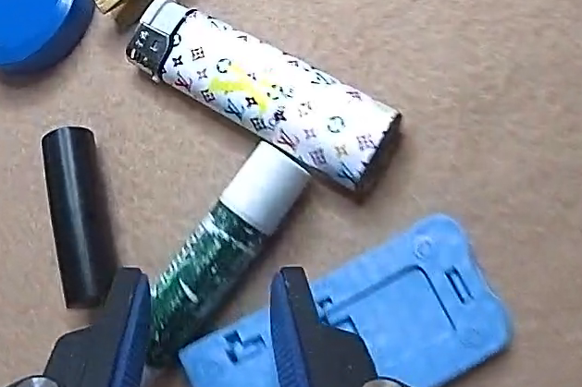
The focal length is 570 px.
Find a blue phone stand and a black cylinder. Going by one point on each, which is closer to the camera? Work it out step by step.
Blue phone stand: at (392, 327), depth ≈ 12.5 cm
Black cylinder: at (75, 216), depth ≈ 15.6 cm
Depths: 12.5 < 15.6
Closer to the camera: blue phone stand
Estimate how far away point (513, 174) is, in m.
0.129
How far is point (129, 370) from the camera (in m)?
0.091
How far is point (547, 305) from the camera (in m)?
0.117
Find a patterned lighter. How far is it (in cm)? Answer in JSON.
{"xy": [262, 96], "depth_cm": 14.9}
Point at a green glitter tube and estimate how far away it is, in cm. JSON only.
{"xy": [224, 263], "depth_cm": 13.7}
